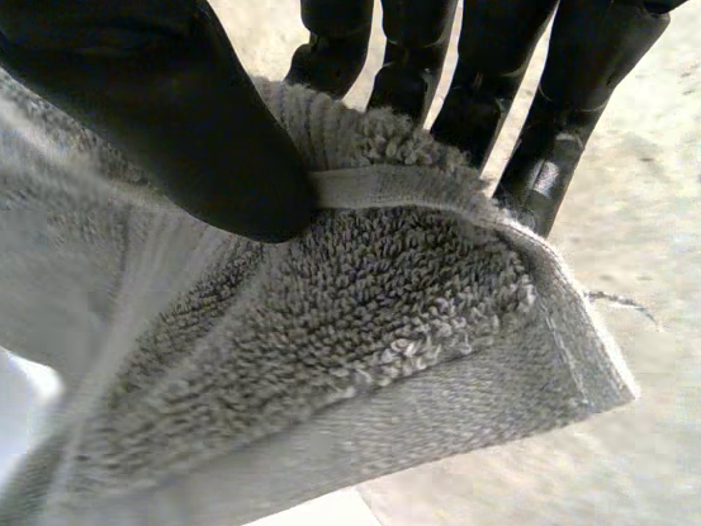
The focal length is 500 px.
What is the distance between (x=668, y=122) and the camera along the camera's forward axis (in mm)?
567

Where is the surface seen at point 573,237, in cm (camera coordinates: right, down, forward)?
(27.2, -3.1, 60.9)

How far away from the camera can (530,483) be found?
24.98 inches

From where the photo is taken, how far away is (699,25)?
0.55 metres

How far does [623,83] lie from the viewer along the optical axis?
584 mm

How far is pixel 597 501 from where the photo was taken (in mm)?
608

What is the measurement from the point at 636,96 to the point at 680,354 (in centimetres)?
30.2

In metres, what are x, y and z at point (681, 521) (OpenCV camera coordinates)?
(0.386, 0.302, 0.577)

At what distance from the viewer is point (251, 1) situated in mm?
742

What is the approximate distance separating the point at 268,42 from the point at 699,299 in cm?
65.7

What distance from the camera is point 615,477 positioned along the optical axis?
60.0cm

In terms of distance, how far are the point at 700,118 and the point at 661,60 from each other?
8.0 centimetres

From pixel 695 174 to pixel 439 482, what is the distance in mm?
492

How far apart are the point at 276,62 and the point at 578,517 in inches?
28.97

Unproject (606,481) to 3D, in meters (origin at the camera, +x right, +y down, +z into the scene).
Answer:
(0.312, 0.266, 0.604)

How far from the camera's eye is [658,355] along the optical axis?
581 millimetres

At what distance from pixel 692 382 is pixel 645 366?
0.05 meters

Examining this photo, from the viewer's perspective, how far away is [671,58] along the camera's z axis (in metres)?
0.56
